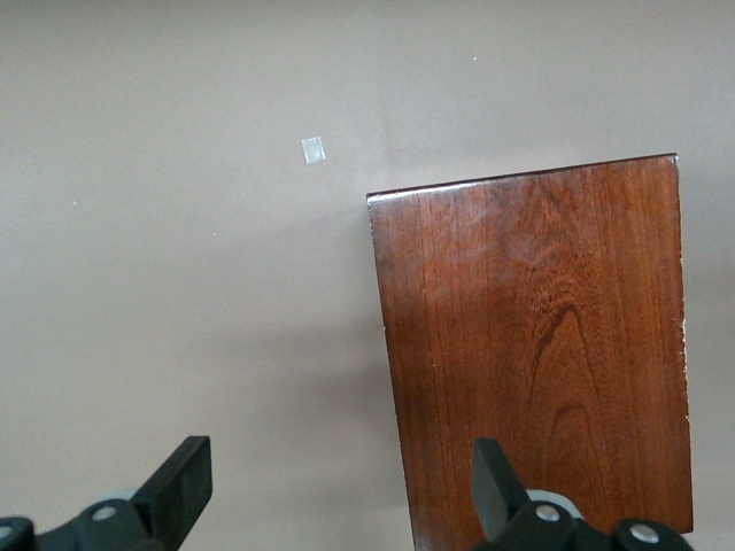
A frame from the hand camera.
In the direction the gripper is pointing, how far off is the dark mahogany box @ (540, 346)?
21.4 centimeters along the approach axis.

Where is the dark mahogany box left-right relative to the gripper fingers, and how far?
Close to 15.4 centimeters to the right.

